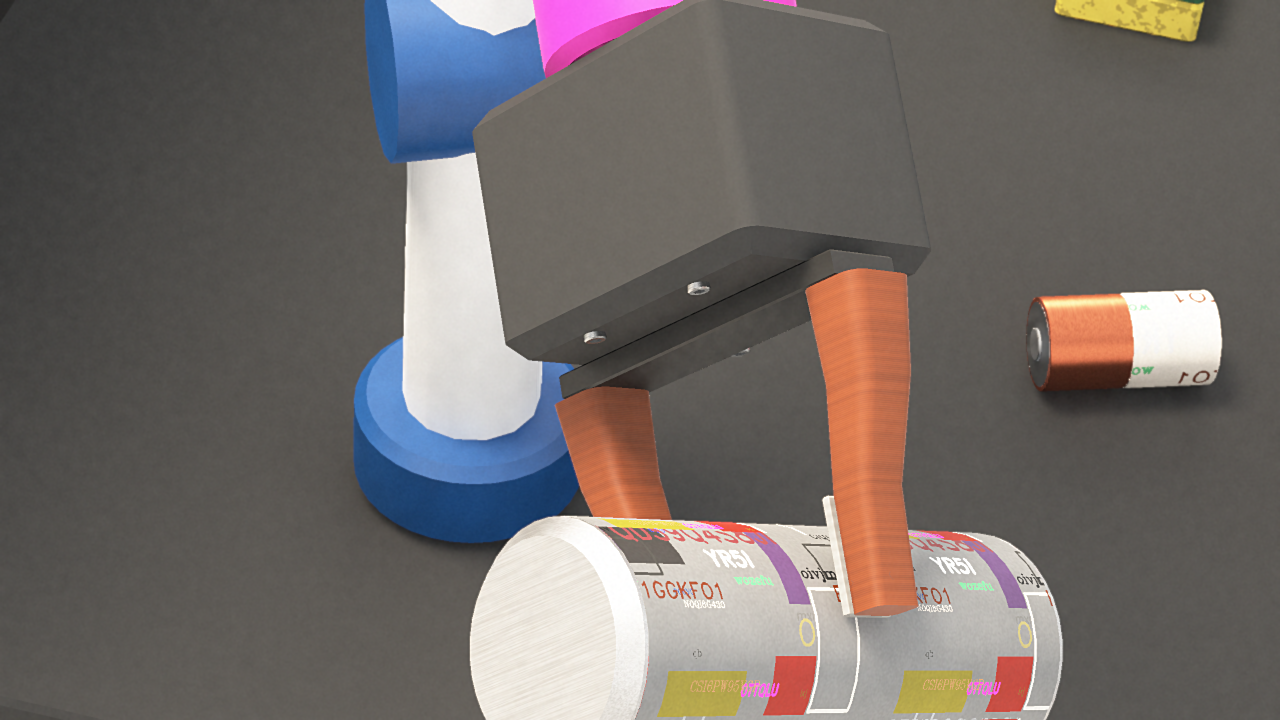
Q: From the camera, how far is the battery at pixel column 1123, row 340? Tell me briefly.
A: 109.5 cm.
Q: Pick the nearer of the can at pixel column 754, row 628 and the spot at column 142, row 576. Tell me briefly.
A: The can at pixel column 754, row 628 is the nearer one.
Q: Check: the spot at column 491, row 197 nearer than 30 cm to camera? (yes/no)
A: No.
